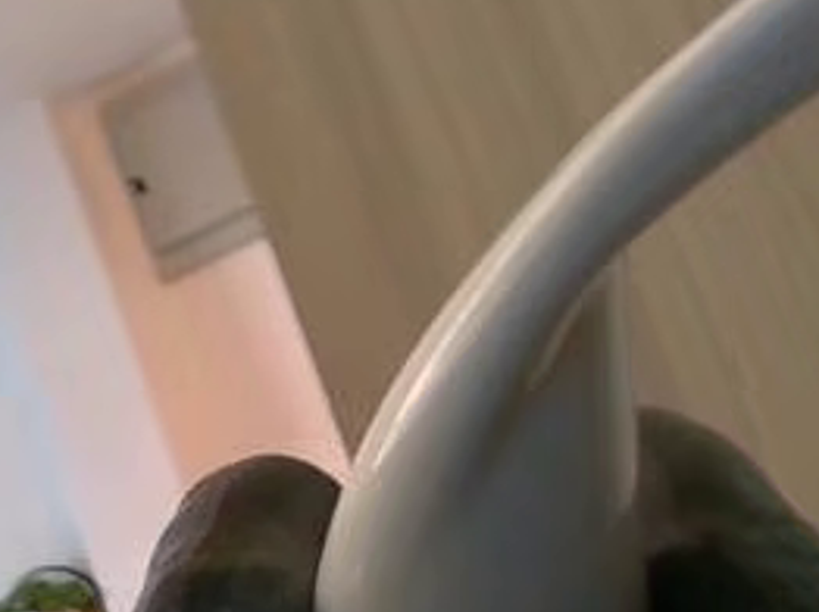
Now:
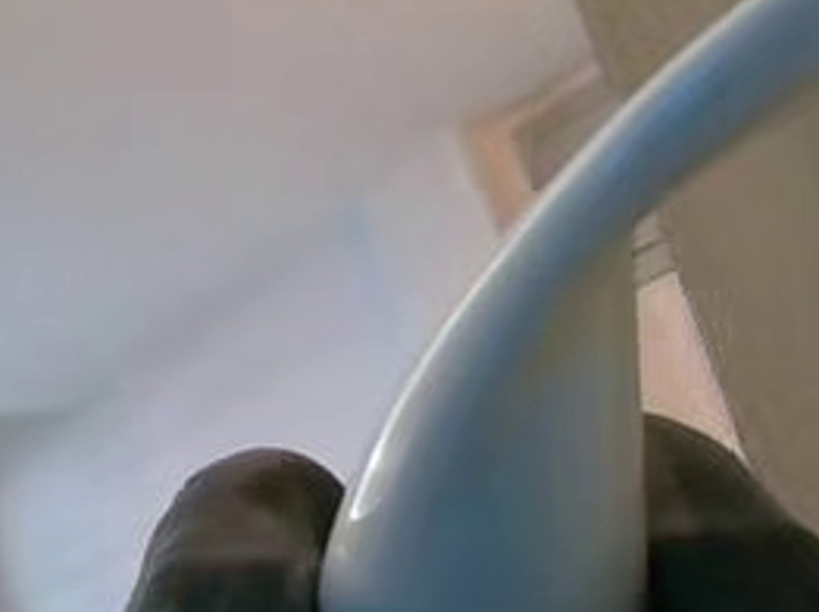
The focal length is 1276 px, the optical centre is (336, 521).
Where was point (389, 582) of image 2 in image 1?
moved
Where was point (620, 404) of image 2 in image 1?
on the gripper
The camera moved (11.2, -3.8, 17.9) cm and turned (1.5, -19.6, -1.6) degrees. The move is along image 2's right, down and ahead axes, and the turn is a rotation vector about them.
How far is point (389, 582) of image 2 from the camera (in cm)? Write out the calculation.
In image 1: it moved, so can't triangulate
Depth by eye ~ 6.4 cm
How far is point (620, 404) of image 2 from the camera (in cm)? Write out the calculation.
In image 1: it moves with the camera, so can't triangulate
Depth by eye ~ 6.7 cm
